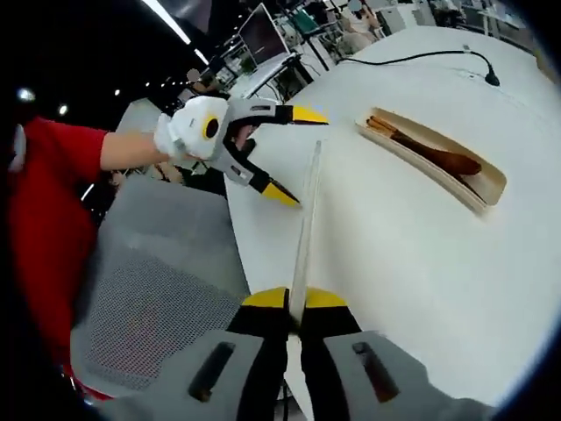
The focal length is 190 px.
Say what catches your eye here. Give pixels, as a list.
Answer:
- lid (305, 219)
- grey mesh chair (149, 298)

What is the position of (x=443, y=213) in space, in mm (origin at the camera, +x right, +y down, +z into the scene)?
(158, 9, 144)

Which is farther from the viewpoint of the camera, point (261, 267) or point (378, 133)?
point (261, 267)

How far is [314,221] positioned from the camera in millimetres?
248

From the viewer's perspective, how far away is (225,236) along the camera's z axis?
369 millimetres

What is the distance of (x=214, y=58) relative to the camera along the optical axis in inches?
114.64

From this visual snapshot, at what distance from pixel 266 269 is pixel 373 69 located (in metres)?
0.54

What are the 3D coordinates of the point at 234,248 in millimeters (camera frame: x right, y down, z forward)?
(-113, 89, 356)

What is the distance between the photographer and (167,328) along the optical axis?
0.528 feet

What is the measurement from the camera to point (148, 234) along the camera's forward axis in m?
0.25

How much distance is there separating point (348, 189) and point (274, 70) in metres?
0.52

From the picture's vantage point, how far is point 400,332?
117mm

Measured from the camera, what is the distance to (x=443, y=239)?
0.435ft

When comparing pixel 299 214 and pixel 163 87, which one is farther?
pixel 163 87

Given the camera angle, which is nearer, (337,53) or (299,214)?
(299,214)

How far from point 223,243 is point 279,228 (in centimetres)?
14.2

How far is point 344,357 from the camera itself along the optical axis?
4.3 cm

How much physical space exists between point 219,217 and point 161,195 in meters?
0.14
